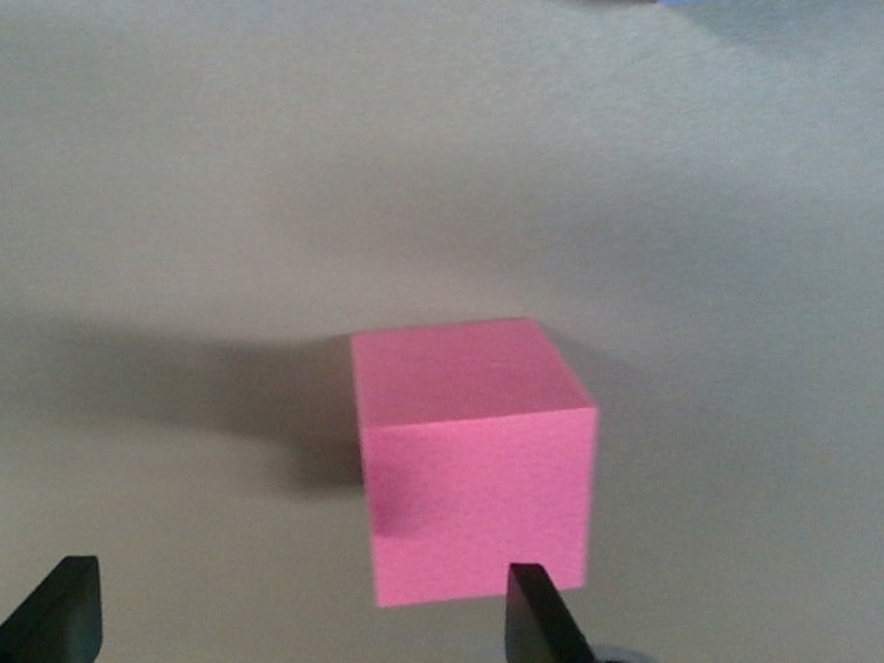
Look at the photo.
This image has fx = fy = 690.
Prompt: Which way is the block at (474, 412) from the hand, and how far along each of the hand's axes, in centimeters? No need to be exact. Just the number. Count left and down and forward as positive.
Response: (-4, -4, 1)

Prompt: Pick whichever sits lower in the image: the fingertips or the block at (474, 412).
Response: the fingertips

